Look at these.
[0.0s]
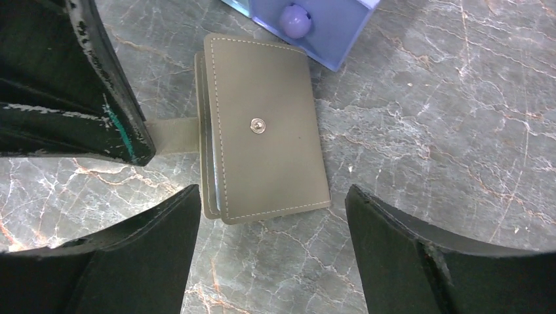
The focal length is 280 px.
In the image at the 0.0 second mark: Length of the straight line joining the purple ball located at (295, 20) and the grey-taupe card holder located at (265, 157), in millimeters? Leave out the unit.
81
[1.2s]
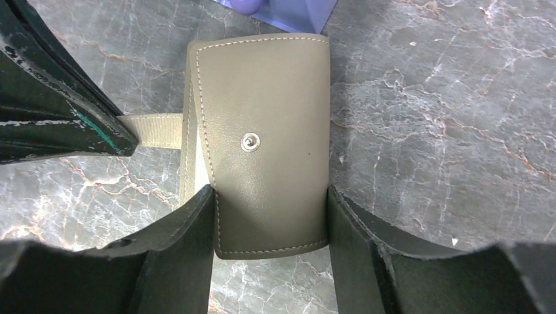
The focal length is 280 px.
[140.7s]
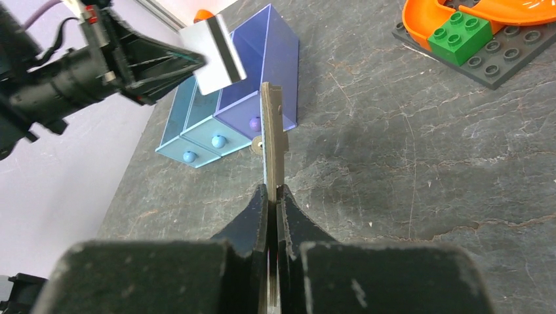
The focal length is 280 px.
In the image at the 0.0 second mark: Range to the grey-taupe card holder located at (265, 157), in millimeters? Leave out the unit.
163
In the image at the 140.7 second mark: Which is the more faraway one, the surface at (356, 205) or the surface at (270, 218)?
surface at (356, 205)
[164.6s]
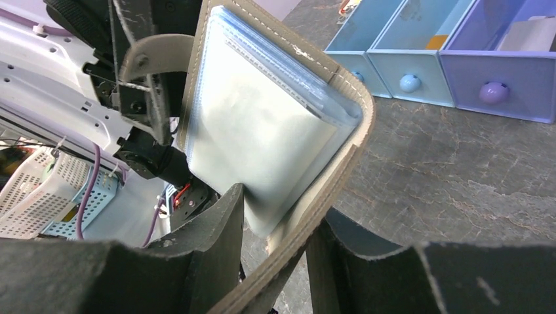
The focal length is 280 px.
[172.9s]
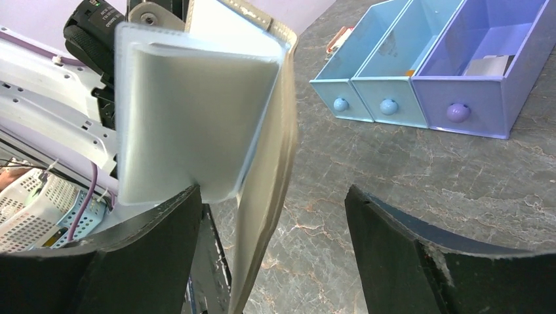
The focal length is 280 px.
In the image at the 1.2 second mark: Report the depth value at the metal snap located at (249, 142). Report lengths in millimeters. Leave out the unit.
129
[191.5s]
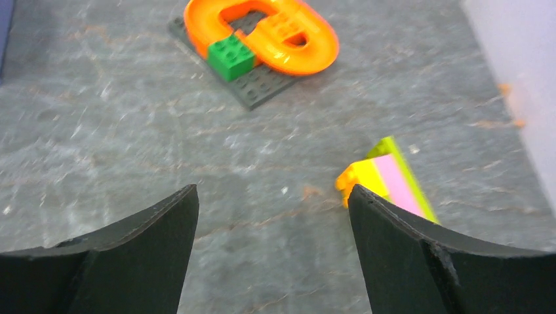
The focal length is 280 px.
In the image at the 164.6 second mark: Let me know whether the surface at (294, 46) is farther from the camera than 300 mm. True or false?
False.
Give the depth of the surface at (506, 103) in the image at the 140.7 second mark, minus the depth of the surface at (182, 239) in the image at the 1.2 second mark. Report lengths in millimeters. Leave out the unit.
125
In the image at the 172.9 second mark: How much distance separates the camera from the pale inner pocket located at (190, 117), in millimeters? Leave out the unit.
122
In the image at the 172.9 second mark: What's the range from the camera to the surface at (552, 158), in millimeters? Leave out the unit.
231
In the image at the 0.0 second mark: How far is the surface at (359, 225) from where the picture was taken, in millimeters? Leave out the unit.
125
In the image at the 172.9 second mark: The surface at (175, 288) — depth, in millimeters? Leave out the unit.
109
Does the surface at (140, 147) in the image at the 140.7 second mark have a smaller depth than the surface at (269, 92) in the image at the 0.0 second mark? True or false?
False.
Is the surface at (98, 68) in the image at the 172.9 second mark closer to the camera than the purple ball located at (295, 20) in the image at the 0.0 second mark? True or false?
False.
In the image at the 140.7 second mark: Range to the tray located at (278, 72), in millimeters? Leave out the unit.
352
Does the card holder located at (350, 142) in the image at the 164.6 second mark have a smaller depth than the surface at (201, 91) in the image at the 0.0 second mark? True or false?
True.
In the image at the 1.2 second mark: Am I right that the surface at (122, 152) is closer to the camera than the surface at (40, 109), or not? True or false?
False.
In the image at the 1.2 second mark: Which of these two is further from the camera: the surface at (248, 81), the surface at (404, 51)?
surface at (404, 51)
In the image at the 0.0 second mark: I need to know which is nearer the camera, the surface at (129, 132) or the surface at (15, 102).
surface at (15, 102)
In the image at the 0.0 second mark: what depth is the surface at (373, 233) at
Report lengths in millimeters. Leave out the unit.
106
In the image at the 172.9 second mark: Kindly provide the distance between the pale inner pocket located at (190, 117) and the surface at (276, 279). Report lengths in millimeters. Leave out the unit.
255
